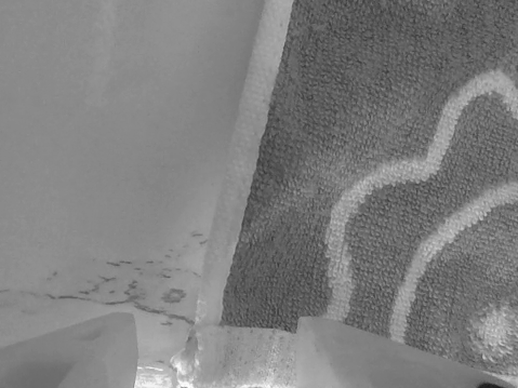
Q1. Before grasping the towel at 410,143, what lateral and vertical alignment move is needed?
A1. Right: 5.1 centimeters, then up: 3.2 centimeters.

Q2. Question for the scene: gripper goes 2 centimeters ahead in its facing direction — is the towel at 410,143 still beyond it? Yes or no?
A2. Yes.

